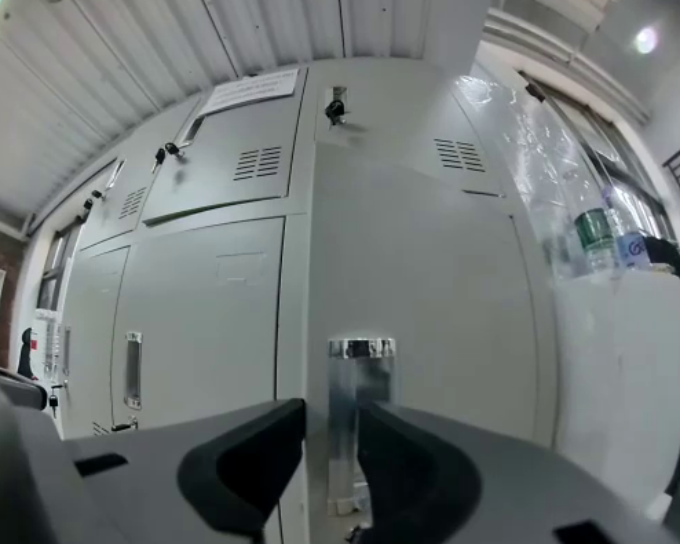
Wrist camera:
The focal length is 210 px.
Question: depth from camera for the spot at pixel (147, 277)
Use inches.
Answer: Roughly 9.3 in

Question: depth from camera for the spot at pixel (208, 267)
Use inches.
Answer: Roughly 9.0 in

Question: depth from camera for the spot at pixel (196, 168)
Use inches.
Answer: Roughly 11.5 in

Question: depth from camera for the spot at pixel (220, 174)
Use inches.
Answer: Roughly 11.1 in

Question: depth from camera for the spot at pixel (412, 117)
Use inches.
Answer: Roughly 11.7 in

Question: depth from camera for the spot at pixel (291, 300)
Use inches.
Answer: Roughly 8.2 in

